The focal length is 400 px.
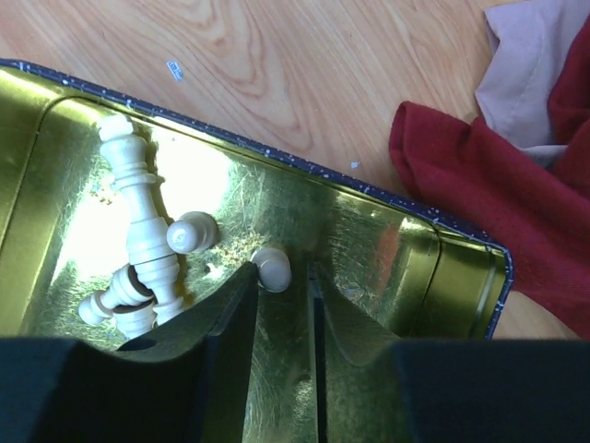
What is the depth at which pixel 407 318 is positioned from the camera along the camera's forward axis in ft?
0.540

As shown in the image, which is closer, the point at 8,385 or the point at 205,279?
the point at 8,385

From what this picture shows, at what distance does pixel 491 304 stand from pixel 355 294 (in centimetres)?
5.8

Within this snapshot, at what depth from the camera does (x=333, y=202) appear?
6.37 inches

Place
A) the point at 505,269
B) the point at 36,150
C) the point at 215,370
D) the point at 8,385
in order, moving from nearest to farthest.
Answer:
the point at 8,385
the point at 215,370
the point at 505,269
the point at 36,150

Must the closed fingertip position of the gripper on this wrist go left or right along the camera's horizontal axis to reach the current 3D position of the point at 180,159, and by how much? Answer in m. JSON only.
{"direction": "left", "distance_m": 0.041}

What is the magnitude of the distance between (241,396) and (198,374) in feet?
0.158

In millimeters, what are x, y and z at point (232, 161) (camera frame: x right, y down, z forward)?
(-25, -24, 159)

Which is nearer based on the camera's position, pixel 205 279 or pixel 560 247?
pixel 560 247

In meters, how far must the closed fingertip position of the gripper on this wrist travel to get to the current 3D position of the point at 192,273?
0.039

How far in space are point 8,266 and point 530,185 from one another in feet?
0.640

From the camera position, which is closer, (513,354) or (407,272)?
(513,354)

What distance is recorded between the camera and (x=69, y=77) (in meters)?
0.107

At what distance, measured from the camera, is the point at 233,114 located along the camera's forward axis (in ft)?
0.536

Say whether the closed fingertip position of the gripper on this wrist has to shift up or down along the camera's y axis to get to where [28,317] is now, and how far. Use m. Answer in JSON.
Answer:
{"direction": "down", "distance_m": 0.020}

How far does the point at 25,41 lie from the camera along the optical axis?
0.519ft

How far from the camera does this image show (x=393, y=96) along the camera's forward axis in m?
0.166

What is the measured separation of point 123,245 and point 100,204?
0.018 meters

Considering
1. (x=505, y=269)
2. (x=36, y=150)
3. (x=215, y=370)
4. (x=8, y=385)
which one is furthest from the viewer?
(x=36, y=150)

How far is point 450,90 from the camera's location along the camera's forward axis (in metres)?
0.167

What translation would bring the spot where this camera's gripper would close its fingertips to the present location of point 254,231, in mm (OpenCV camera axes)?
(-11, -15, 12)

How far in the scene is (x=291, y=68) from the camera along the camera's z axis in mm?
163

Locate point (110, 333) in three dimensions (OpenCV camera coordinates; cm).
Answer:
(-7.4, 4.5, 15.9)

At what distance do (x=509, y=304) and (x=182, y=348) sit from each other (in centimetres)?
15.4

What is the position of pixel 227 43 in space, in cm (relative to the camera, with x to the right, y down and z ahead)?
(-2.8, -7.3, 16.2)

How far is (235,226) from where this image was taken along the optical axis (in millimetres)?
161

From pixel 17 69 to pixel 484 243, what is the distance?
0.138m
